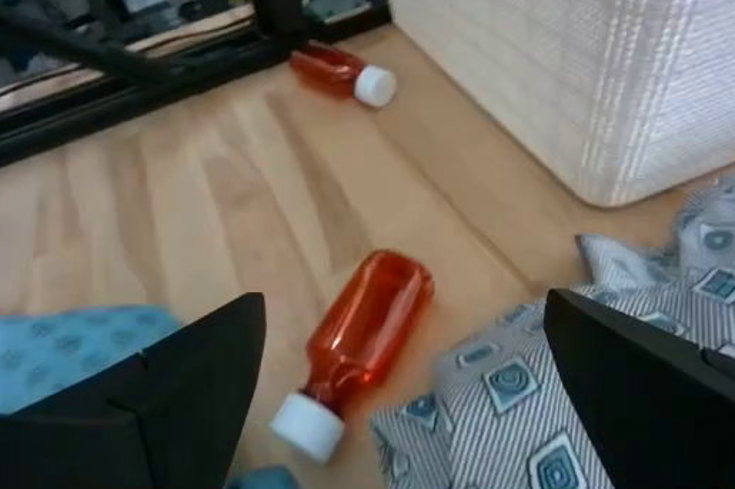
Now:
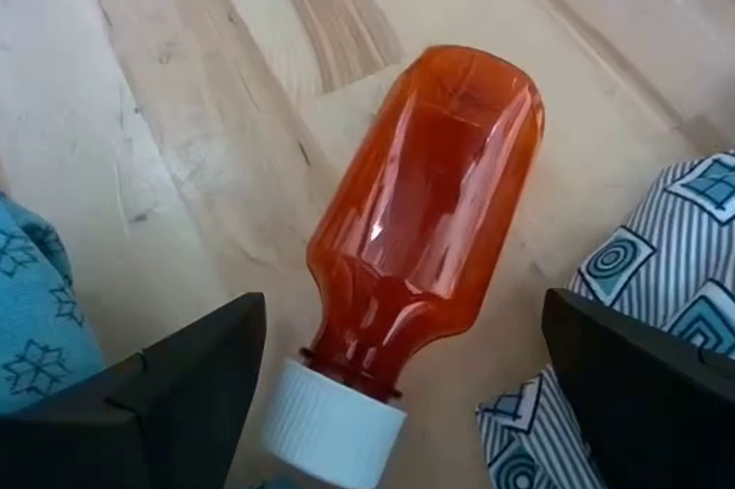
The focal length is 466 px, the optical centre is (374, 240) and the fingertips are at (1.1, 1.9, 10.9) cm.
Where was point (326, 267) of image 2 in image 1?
[310, 352]
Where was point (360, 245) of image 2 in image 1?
[331, 343]
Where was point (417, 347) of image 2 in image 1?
[353, 392]
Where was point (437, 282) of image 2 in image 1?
[368, 362]
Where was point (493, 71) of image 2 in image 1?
[399, 264]
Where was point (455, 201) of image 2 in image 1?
[382, 324]
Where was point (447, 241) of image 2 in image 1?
[376, 343]
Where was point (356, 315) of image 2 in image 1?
[325, 375]
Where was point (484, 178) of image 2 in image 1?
[397, 313]
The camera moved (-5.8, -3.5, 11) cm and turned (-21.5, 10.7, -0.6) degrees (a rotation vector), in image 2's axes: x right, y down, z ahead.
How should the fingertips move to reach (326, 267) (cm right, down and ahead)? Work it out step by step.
In image 1: (310, 352)
Lens distortion: small
With the camera's turn undone = (310, 352) rotated by (21.5, -10.7, 0.6) degrees = (219, 174)
Parallax in x = 219 − 326 = -107 px
Pixels from centre = 219 − 374 = -155 px
Depth = (focal length × move right − pixels from centre × move ahead) / parallax = (466 × (-5.8) − (-155) × 11) / (-107) = (-2702.8 − (-1705)) / (-107) = -997.8 / (-107) = 9.3 cm
Right of the camera = (x − centre x) × depth / focal length = (326 − 374) × 9.3 / 466 = -1.0 cm
Down from the camera = (y − centre y) × depth / focal length = (267 − 240) × 9.3 / 466 = 0.5 cm
From the fingertips = (right, down, depth) − fingertips = (-1.0, 0.5, 9.3) − (1.1, 1.9, 10.9) = (-2.1, -1.4, -1.6) cm
Between the fingers? maybe
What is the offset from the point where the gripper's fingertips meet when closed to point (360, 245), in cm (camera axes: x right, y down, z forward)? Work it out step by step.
In image 1: (331, 343)
Lens distortion: small
With the camera's turn undone = (331, 343) rotated by (21.5, -10.7, 0.6) degrees = (240, 165)
Parallax in x = 240 − 360 = -120 px
Pixels from centre = 240 − 374 = -134 px
Depth = (focal length × move right − pixels from centre × move ahead) / parallax = (466 × (-5.8) − (-134) × 11) / (-120) = (-2702.8 − (-1474)) / (-120) = -1228.8 / (-120) = 10.2 cm
Right of the camera = (x − centre x) × depth / focal length = (360 − 374) × 10.2 / 466 = -0.3 cm
Down from the camera = (y − centre y) × depth / focal length = (245 − 240) × 10.2 / 466 = 0.1 cm
From the fingertips = (right, down, depth) − fingertips = (-0.3, 0.1, 10.2) − (1.1, 1.9, 10.9) = (-1.4, -1.8, -0.7) cm
Between the fingers? no
